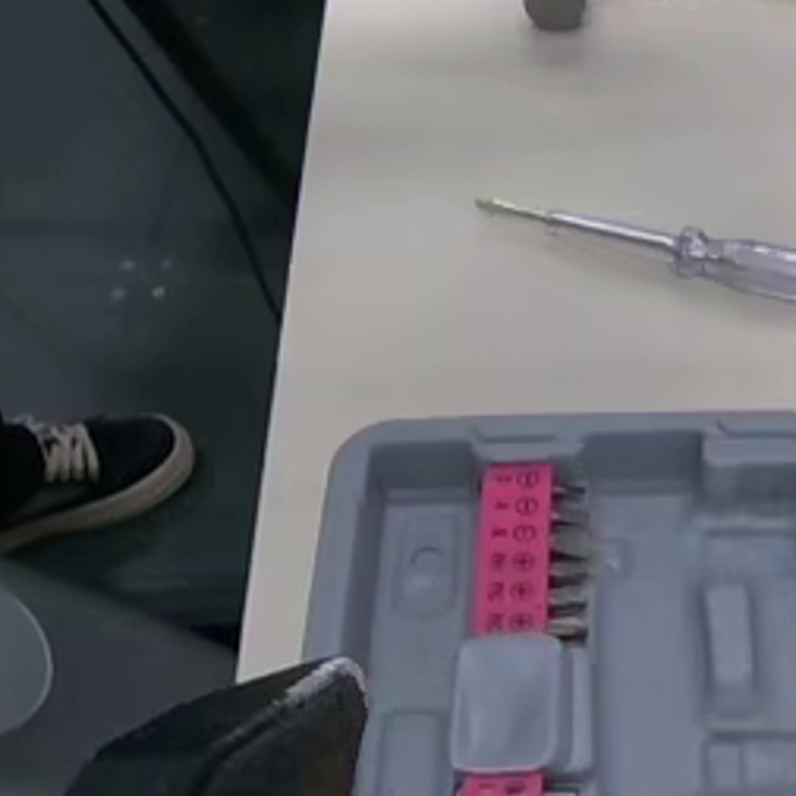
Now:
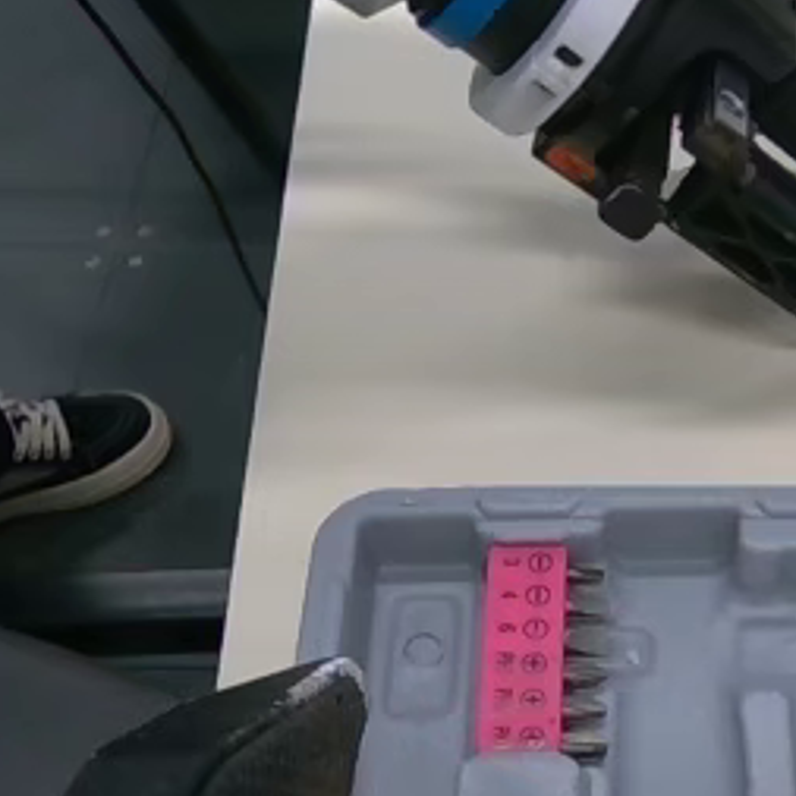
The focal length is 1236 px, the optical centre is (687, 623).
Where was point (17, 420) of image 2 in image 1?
[47, 442]
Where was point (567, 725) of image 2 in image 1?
[553, 612]
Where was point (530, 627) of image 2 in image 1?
[519, 532]
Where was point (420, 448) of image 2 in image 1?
[424, 393]
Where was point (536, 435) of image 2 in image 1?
[527, 380]
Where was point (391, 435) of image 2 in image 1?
[399, 383]
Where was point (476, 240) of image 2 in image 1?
[473, 216]
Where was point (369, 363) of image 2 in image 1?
[379, 323]
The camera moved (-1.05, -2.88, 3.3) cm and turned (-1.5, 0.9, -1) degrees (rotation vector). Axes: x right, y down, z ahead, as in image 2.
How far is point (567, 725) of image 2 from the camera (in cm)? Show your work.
Same point in image 1: (553, 612)
Lens distortion: small
Without the rotation = (553, 612) rotated by (1.5, -0.9, 1) degrees = (534, 577)
Disparity in y = 577 - 725 = -148 px
Pixels from centre = 577 - 623 = -46 px
Depth = (focal length · move down - pixels from centre · move ahead) / disparity = (1236 · (-2.88) - (-46) · 3.3) / (-148) = (-3559.68 - (-151.8)) / (-148) = -3407.88 / (-148) = 23.0 cm
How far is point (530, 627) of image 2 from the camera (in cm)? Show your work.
Same point in image 1: (519, 532)
Lens distortion: small
Without the rotation = (519, 532) rotated by (1.5, -0.9, 1) degrees = (501, 496)
Disparity in y = 496 - 627 = -131 px
Pixels from centre = 496 - 623 = -127 px
Depth = (focal length · move down - pixels from centre · move ahead) / disparity = (1236 · (-2.88) - (-127) · 3.3) / (-131) = (-3559.68 - (-419.1)) / (-131) = -3140.58 / (-131) = 24.0 cm
